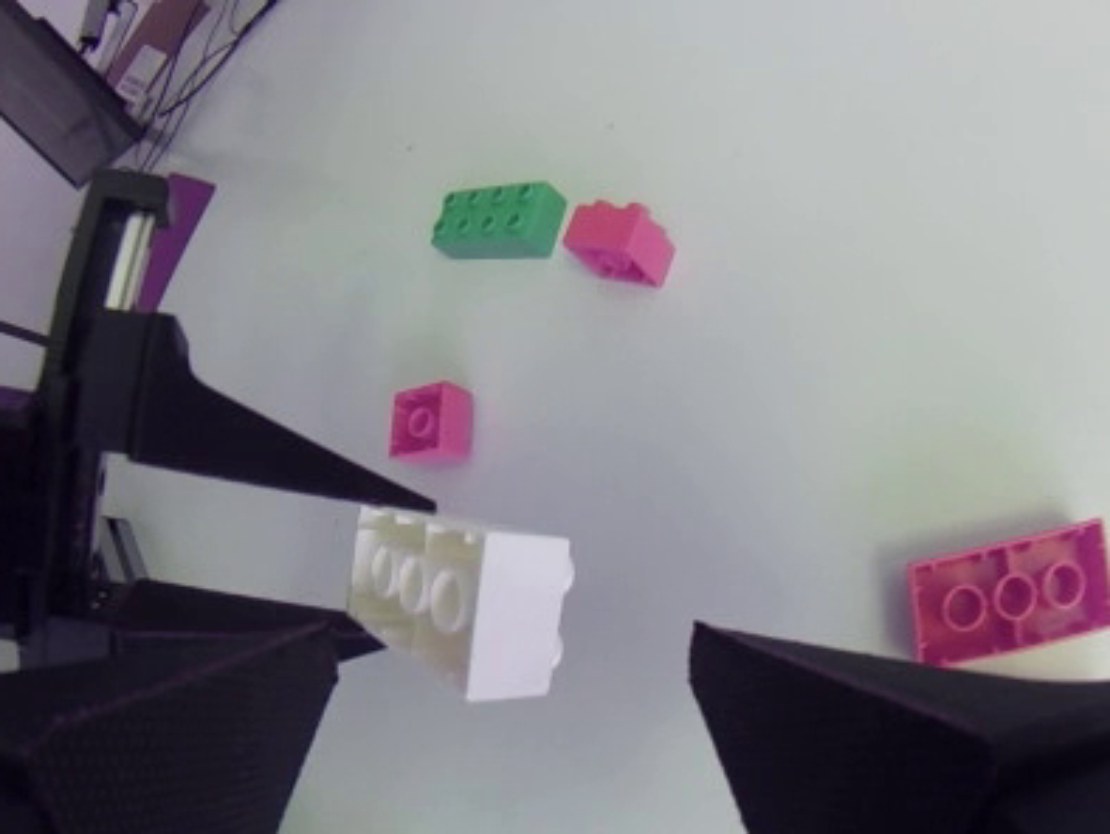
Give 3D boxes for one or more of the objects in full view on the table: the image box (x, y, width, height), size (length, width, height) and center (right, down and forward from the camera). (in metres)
- pink toy brick: [563, 200, 110, 87], [0.031, 0.023, 0.031], [0.028, -0.067, 0.249] m
- pink toy brick: [389, 380, 84, 82], [0.035, 0.034, 0.023], [-0.052, 0.005, 0.283] m

